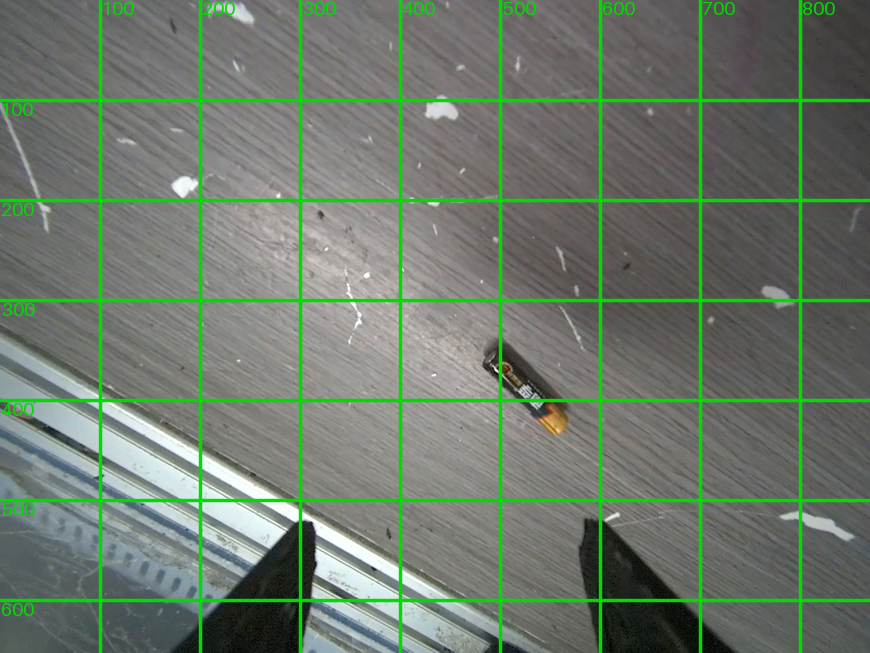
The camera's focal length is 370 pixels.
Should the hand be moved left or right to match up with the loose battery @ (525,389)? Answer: Right
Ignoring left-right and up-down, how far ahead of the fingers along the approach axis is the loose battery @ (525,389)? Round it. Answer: 6 centimetres
